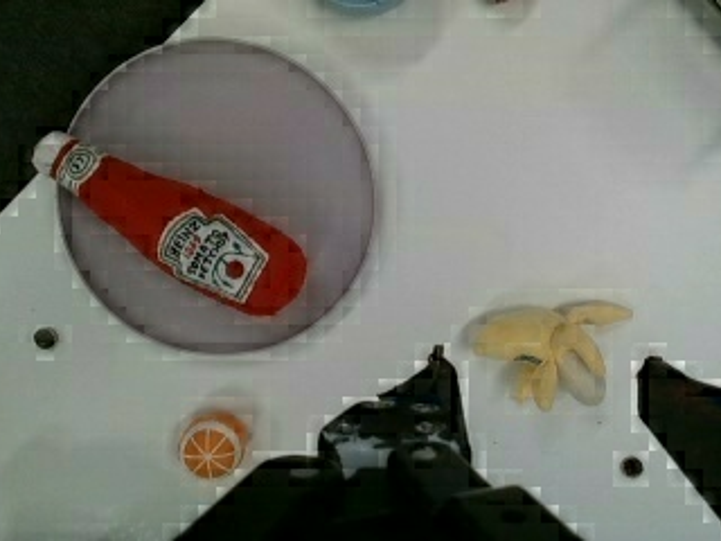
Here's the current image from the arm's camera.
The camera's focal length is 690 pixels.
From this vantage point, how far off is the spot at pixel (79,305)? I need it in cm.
Maybe 60.8 centimetres.
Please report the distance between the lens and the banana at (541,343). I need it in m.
Its depth is about 0.558 metres.
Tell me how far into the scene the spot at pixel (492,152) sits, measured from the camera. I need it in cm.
Maybe 58.1 centimetres.
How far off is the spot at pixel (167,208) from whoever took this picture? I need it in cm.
That's 52.5 centimetres.
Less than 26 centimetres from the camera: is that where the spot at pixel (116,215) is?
no
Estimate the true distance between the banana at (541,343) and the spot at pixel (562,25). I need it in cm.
About 26.9 centimetres, straight-line.
